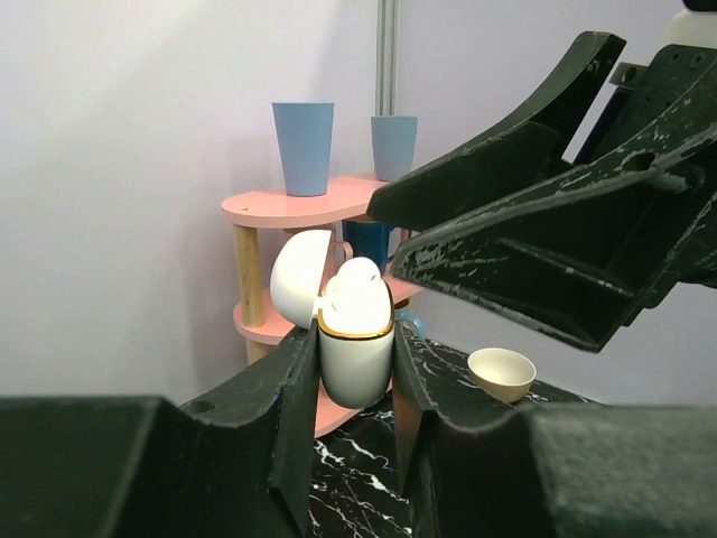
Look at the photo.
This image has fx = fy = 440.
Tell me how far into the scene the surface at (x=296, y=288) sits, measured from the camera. Roughly 4.7 in
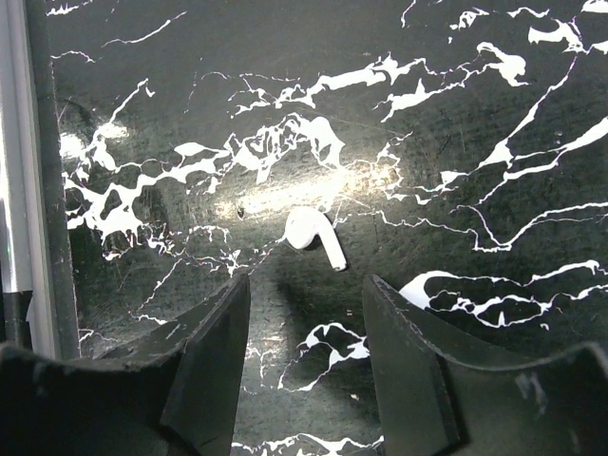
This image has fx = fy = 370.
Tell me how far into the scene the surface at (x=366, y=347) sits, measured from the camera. Roughly 6.1 in
